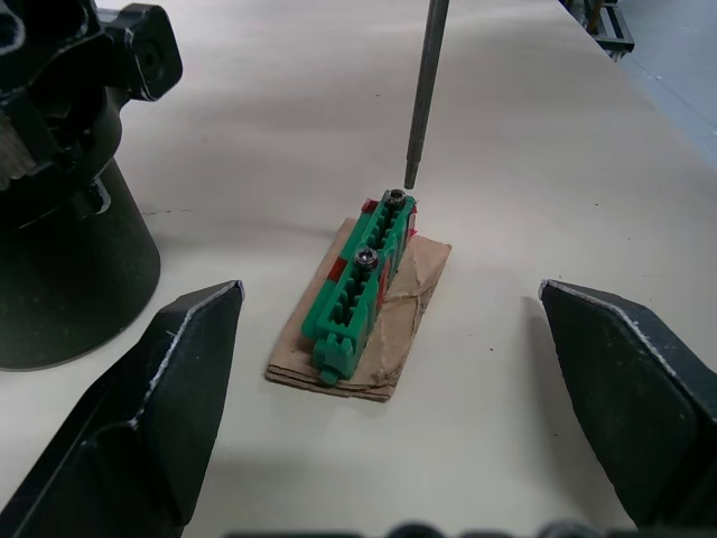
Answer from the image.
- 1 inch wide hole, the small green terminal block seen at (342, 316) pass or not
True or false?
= True
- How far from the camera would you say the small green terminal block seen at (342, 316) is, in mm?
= 93
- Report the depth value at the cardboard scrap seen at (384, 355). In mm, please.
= 96
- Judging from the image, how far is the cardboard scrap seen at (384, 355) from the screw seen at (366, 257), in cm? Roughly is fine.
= 2
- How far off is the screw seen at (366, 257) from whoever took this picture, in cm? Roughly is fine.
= 10
